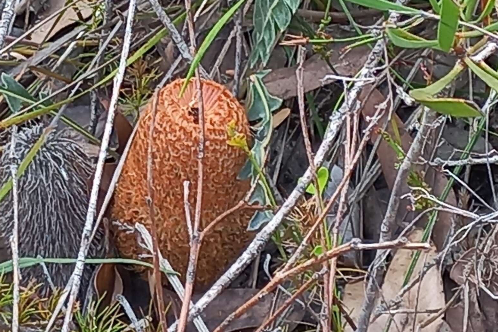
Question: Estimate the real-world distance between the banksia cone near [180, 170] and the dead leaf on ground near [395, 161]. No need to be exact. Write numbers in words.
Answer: five inches

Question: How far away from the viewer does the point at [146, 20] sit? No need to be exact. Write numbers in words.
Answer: twenty-eight inches

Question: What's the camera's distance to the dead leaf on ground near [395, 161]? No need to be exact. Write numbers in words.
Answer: twenty-six inches

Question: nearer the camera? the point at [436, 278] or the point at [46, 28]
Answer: the point at [436, 278]

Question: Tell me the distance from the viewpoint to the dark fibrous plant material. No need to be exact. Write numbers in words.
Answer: twenty-six inches

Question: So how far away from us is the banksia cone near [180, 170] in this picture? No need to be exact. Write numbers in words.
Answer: twenty-five inches

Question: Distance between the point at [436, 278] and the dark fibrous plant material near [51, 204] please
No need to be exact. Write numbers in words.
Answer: eight inches

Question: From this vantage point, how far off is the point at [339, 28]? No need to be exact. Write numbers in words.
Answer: twenty-eight inches

